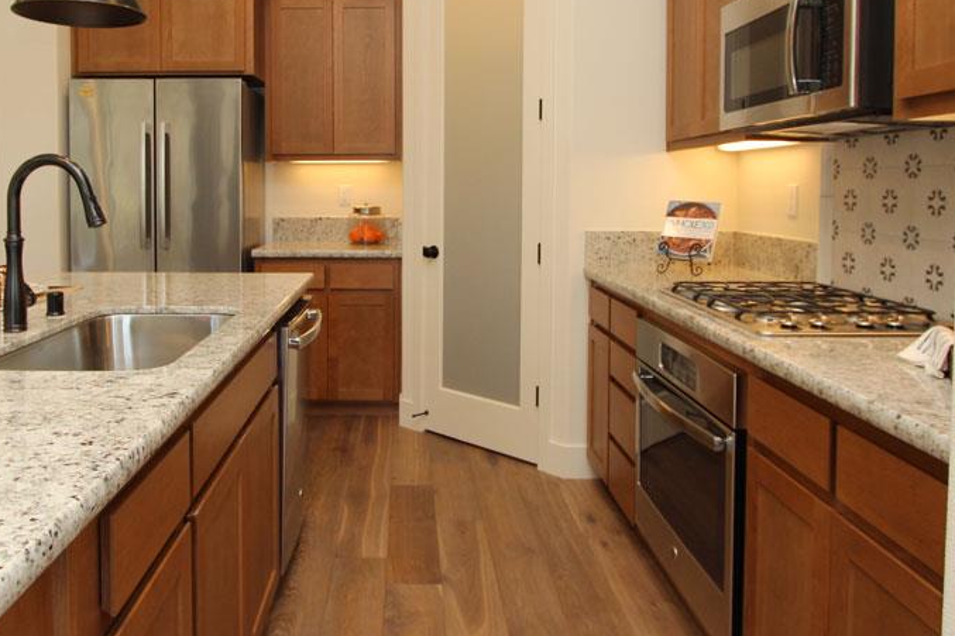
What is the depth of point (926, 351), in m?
1.269
